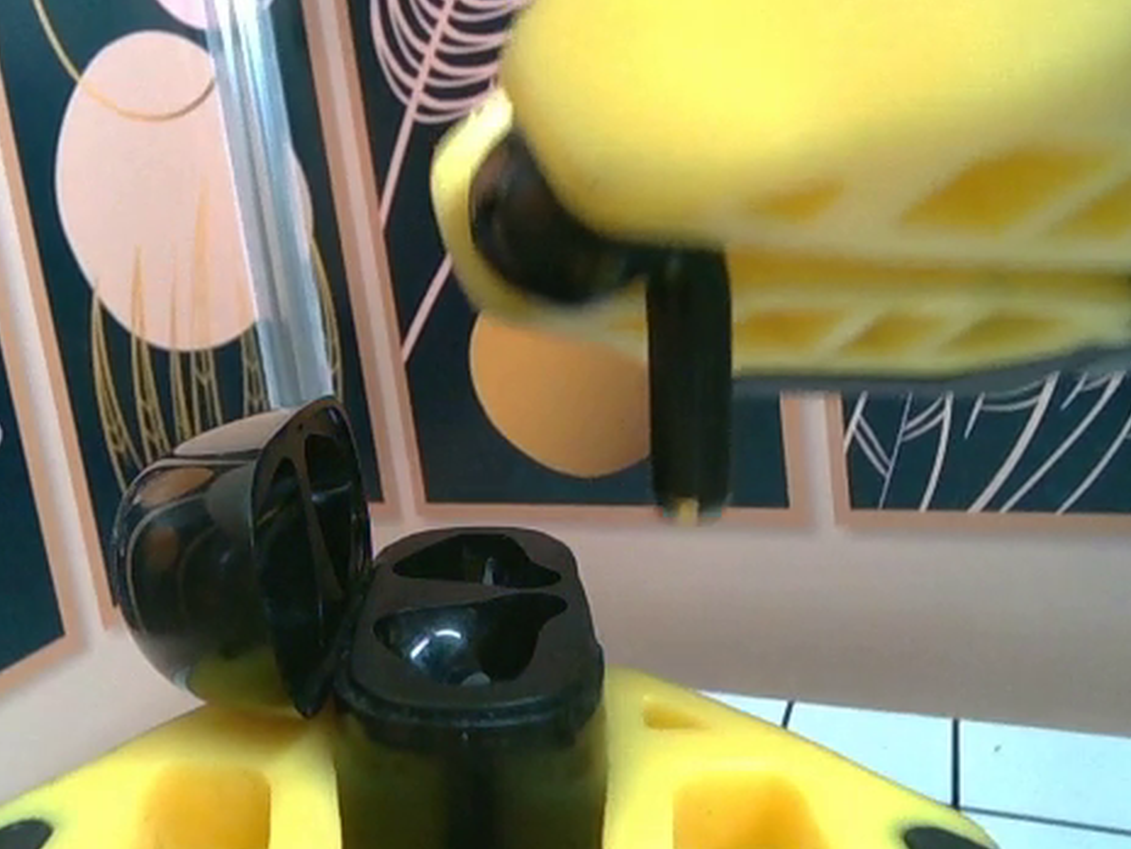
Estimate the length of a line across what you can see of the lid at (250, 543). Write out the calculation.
Actual size ≈ 2.1 cm
Endpoints: (120, 506), (361, 575)
Size in the image = √((361 − 120)² + (575 − 506)²) = 251 px
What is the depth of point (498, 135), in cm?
7.1
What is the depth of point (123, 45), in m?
0.725
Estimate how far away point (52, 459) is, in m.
0.651
